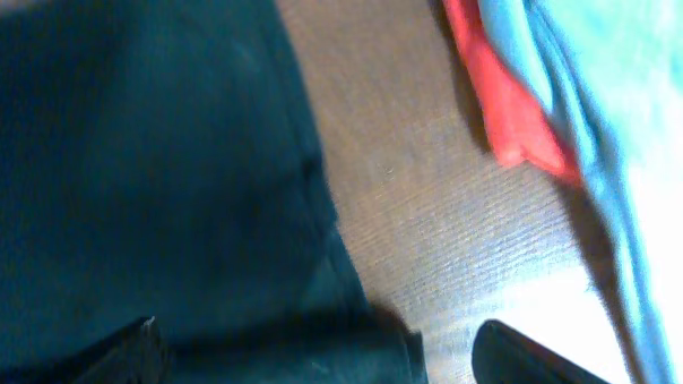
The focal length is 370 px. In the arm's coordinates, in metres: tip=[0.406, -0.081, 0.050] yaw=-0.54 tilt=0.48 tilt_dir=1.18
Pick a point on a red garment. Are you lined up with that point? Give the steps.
Red garment: pixel (520, 135)
Where the gripper would land: (329, 289)
Offset right in the image ≈ 0.077 m
Offset up in the image ≈ 0.065 m
Image right, in the arm's axes = (cos(yaw), sin(yaw)) = (cos(-0.54), sin(-0.54)) = (0.858, -0.514)
Image up, in the arm's axes = (-sin(yaw), cos(yaw)) = (0.514, 0.858)
Move = offset right * image right + offset up * image up = 0.077 * (0.858, -0.514) + 0.065 * (0.514, 0.858) = (0.099, 0.016) m
New position = tip + move = (0.406, -0.081) + (0.099, 0.016) = (0.505, -0.065) m
Distance to move = sqrt(0.099^2 + 0.016^2) = 0.100 m
Lined up (within 0.02 m)? 0.100 >= 0.02, so no
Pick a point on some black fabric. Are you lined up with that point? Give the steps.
Black fabric: pixel (146, 207)
Where the gripper would land: (329, 289)
Offset right in the image ≈ -0.084 m
Offset up in the image ≈ 0.036 m
Image right, in the arm's axes = (cos(yaw), sin(yaw)) = (cos(-0.54), sin(-0.54)) = (0.858, -0.514)
Image up, in the arm's axes = (-sin(yaw), cos(yaw)) = (0.514, 0.858)
Move = offset right * image right + offset up * image up = -0.084 * (0.858, -0.514) + 0.036 * (0.514, 0.858) = (-0.054, 0.074) m
New position = tip + move = (0.406, -0.081) + (-0.054, 0.074) = (0.352, -0.007) m
Distance to move = sqrt((-0.054)^2 + 0.074^2) = 0.092 m
Lined up (within 0.02 m)? 0.092 >= 0.02, so no
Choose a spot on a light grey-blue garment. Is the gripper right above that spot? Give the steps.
Light grey-blue garment: pixel (594, 51)
Where the gripper would land: (329, 289)
Offset right in the image ≈ 0.097 m
Offset up in the image ≈ 0.092 m
Image right, in the arm's axes = (cos(yaw), sin(yaw)) = (cos(-0.54), sin(-0.54)) = (0.858, -0.514)
Image up, in the arm's axes = (-sin(yaw), cos(yaw)) = (0.514, 0.858)
Move = offset right * image right + offset up * image up = 0.097 * (0.858, -0.514) + 0.092 * (0.514, 0.858) = (0.131, 0.029) m
New position = tip + move = (0.406, -0.081) + (0.131, 0.029) = (0.537, -0.052) m
Distance to move = sqrt(0.131^2 + 0.029^2) = 0.134 m
Lined up (within 0.02 m)? 0.134 >= 0.02, so no
